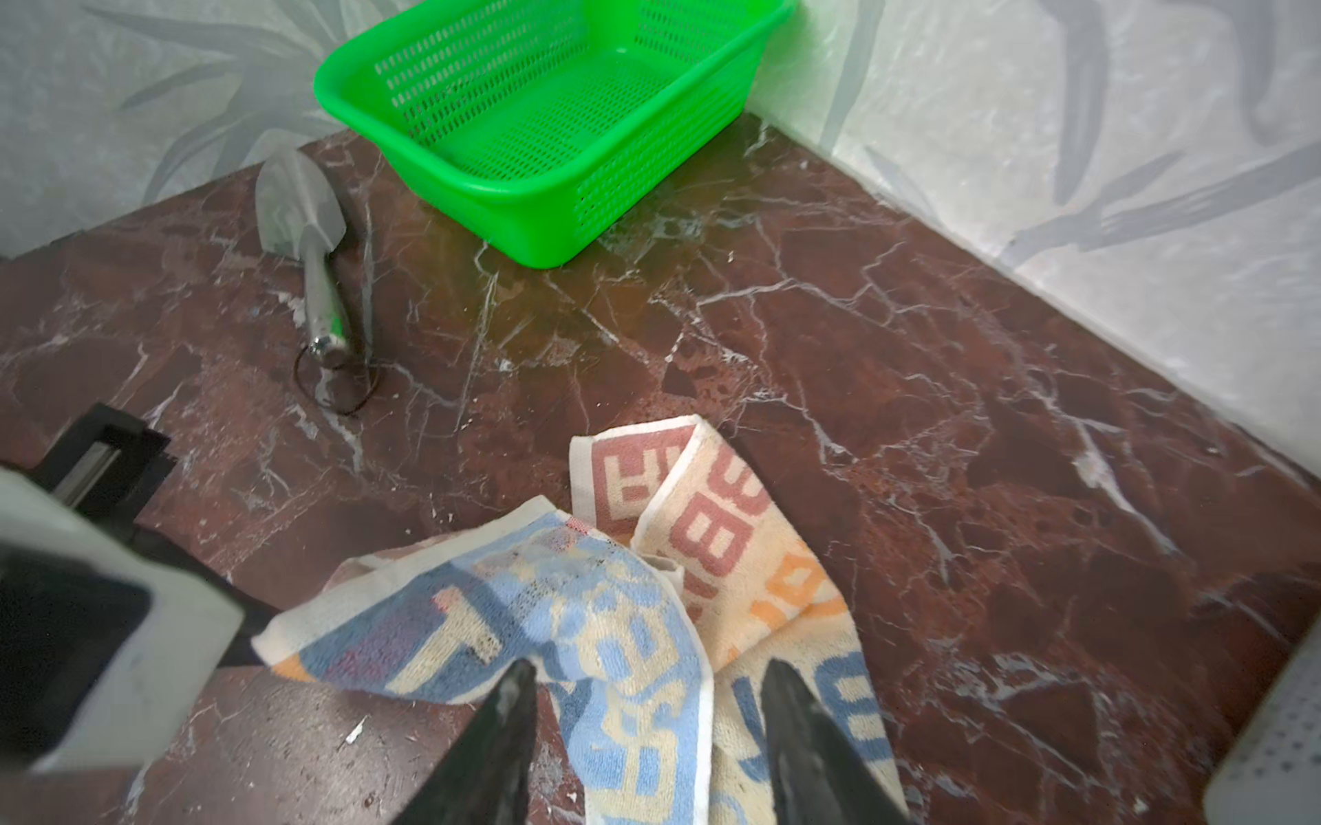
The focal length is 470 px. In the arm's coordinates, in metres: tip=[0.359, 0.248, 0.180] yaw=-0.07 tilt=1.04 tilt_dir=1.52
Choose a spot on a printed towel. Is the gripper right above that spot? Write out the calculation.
Printed towel: pixel (667, 488)
Where the gripper would land: (646, 709)
Error right in the picture ≈ 0.013 m
Error up in the picture ≈ 0.108 m
Picture right, in the arm's axes = (cos(yaw), sin(yaw)) = (cos(-0.07), sin(-0.07)) = (0.998, -0.070)
Picture up, in the arm's axes = (-sin(yaw), cos(yaw)) = (0.070, 0.998)
Move = error right * picture right + error up * picture up = 0.013 * (0.998, -0.070) + 0.108 * (0.070, 0.998) = (0.021, 0.107) m
Target = tip + move = (0.359, 0.248) + (0.021, 0.107) = (0.380, 0.355) m
Distance to move = sqrt(0.021^2 + 0.107^2) = 0.109 m
Lined up (within 0.02 m)? 0.109 >= 0.02, so no
